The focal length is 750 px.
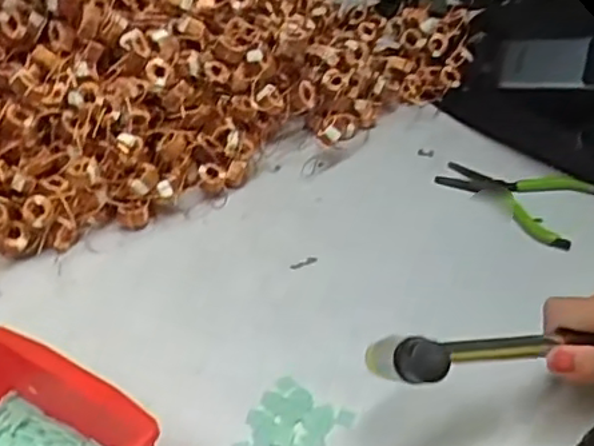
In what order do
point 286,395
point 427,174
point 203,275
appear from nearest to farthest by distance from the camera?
point 286,395 → point 203,275 → point 427,174

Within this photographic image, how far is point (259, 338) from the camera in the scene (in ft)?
1.644

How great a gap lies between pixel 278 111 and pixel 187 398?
271 millimetres

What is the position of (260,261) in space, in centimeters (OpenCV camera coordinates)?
(-2.7, 2.8, 55.2)

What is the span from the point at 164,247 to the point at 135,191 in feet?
0.163

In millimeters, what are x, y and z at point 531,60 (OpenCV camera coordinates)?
(195, -135, 629)

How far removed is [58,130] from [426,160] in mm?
301

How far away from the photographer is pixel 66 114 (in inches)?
21.37

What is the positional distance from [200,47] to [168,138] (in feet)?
0.306

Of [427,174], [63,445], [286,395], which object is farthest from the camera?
[427,174]

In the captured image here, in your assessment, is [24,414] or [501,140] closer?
[24,414]

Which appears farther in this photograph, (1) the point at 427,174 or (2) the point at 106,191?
(1) the point at 427,174

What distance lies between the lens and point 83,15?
1.840 feet

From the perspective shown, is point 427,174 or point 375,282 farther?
point 427,174

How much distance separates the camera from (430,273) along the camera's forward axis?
0.556 meters

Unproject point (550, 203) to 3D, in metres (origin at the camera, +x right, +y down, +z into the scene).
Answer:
(0.196, -0.015, 0.587)

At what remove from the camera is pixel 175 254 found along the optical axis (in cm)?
56.0

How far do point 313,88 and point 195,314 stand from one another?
22.9 centimetres

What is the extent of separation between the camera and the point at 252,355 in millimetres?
487

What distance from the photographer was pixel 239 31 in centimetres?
62.6

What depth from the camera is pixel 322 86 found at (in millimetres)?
637

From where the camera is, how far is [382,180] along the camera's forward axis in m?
0.623

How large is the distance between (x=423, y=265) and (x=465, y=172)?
0.104m
